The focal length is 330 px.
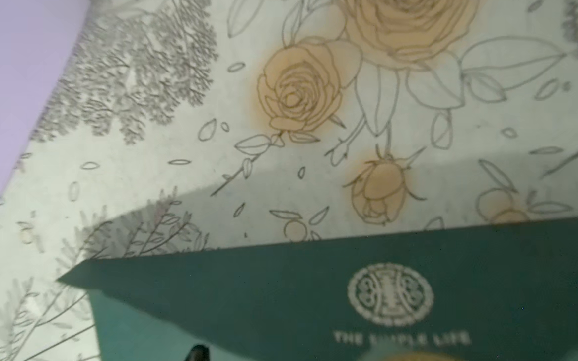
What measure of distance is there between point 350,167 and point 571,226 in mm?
62

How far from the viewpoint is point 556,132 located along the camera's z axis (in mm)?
101

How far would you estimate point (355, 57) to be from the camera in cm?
10.4

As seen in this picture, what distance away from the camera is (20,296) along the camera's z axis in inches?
5.21

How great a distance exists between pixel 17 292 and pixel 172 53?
115 millimetres

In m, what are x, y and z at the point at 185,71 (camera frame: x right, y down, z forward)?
(-0.036, -0.035, 0.111)

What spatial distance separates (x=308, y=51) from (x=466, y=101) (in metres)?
0.048

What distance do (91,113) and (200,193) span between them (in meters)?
0.050

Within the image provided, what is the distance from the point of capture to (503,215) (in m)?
0.105

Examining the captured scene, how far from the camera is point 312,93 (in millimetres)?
107

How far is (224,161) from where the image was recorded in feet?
0.372

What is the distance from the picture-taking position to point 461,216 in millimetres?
107

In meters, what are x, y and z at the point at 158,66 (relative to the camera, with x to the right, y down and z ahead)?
(-0.046, -0.037, 0.112)

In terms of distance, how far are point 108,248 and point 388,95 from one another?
0.113 metres

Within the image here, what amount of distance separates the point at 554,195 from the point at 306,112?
7.5 cm

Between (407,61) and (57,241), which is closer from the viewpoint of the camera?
(407,61)

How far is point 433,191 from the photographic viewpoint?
0.350ft

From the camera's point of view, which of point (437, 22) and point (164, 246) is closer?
point (437, 22)

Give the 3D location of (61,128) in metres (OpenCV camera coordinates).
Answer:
(-0.087, -0.019, 0.120)

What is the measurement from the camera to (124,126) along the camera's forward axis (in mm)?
116
